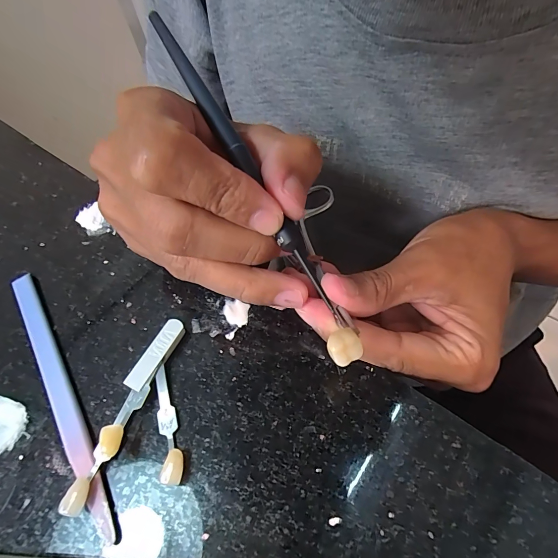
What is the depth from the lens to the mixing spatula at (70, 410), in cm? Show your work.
Edge pixels: (21, 275), (112, 544)
Real size across the view ≈ 12.4 cm
Apparent size = √((112 − 21)² + (544 − 275)²) = 284 px
Focal length ≈ 330 px
Distance from the camera = focal length × real size / apparent size = 330 × 12.4 / 284 = 14.4 cm
